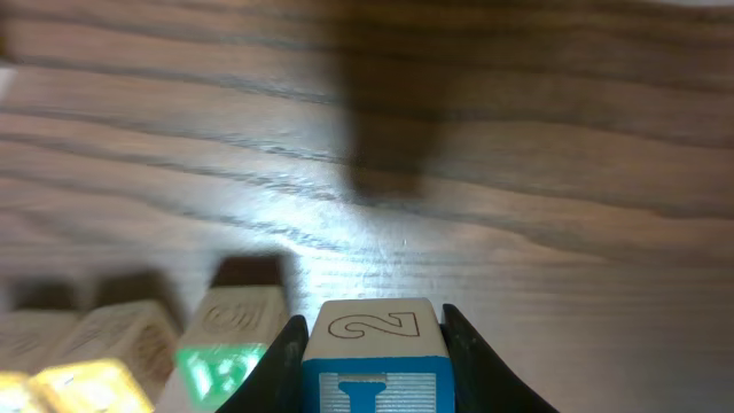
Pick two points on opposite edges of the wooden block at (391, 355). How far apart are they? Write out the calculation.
Actual size ≈ 2.7 cm
Edge pixels: (304, 355), (447, 355)
Apparent size = 447 − 304 = 143 px
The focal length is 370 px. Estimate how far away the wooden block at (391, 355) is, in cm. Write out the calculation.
Depth = focal length × actual size / apparent size = 370 × 2.7 / 143 = 7.0 cm
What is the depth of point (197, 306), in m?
0.151
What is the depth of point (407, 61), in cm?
11.0
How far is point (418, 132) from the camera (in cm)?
11.9
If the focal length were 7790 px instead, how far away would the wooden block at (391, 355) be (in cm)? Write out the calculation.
Depth = focal length × actual size / apparent size = 7790 × 2.7 / 143 = 147.1 cm
